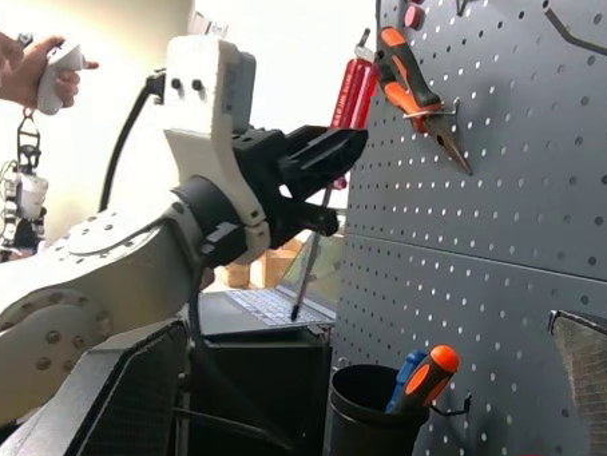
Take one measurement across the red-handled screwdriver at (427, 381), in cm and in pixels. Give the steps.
Actual size ~ 6.1 cm
Edge pixels: (405, 413), (451, 348)
Apparent size = sqrt((451 - 405)**2 + (413 - 348)**2) = 80 px
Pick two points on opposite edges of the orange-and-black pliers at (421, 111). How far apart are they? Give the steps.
Actual size ~ 12.9 cm
Edge pixels: (378, 40), (450, 158)
Apparent size = sqrt((450 - 378)**2 + (158 - 40)**2) = 138 px
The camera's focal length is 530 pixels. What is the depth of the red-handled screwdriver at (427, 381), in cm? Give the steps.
Depth = focal length * actual size / apparent size = 530 * 6.1 / 80 = 40.4 cm
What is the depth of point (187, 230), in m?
0.28
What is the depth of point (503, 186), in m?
0.39
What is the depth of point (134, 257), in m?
0.26
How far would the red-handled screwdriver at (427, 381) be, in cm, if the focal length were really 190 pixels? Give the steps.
Depth = focal length * actual size / apparent size = 190 * 6.1 / 80 = 14.5 cm
